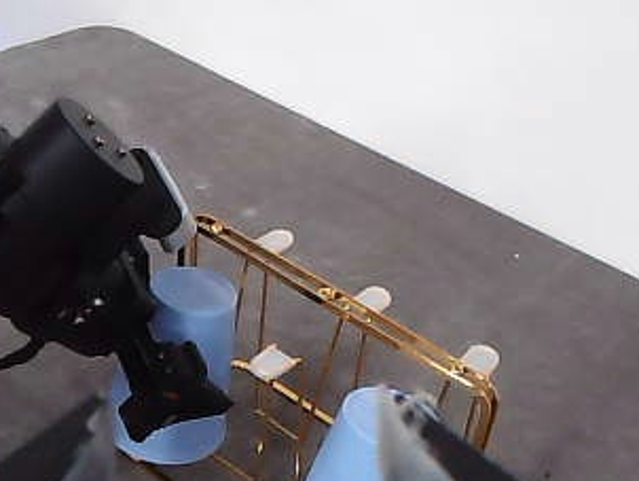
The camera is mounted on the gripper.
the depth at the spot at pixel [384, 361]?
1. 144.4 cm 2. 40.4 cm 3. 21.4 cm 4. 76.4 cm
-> 4
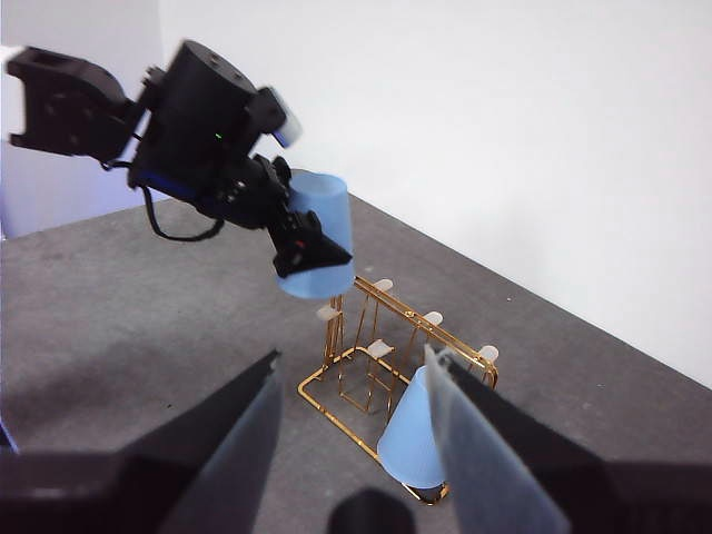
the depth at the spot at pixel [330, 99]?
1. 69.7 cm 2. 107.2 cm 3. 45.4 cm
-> 2
